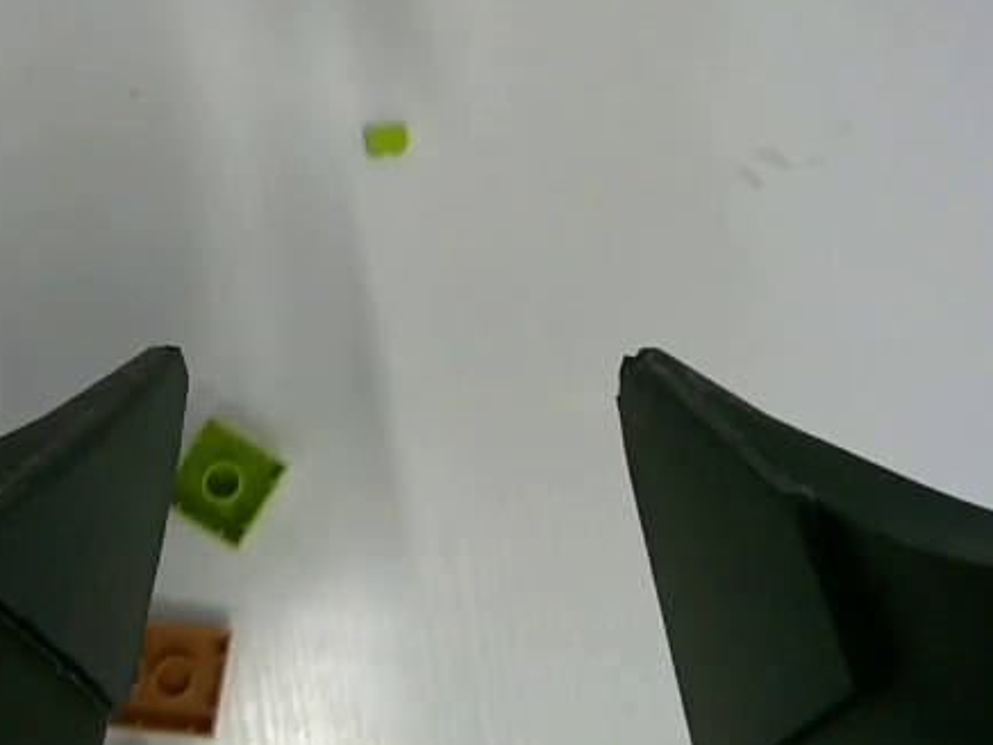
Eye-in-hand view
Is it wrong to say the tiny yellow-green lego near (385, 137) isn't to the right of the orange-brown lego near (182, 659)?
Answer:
yes
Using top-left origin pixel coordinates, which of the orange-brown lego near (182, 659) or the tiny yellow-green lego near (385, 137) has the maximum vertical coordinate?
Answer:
the orange-brown lego
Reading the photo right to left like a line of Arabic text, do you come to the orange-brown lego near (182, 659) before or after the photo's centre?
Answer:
after
